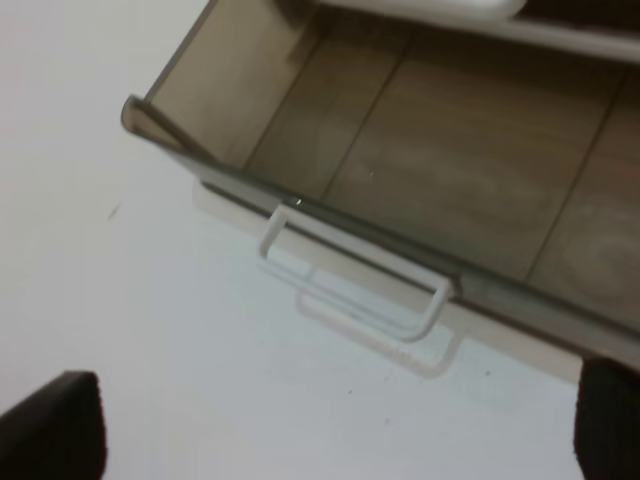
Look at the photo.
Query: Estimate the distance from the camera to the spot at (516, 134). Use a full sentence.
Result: Seen from the camera, the spot at (516, 134) lies at a depth of 36.1 centimeters.
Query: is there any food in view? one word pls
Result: No
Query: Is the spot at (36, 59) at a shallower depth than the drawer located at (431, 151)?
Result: No.
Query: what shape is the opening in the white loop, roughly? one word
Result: Rectangular
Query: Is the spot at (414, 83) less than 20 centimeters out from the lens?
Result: No.
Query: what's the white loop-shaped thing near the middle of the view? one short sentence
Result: It's a white handle.
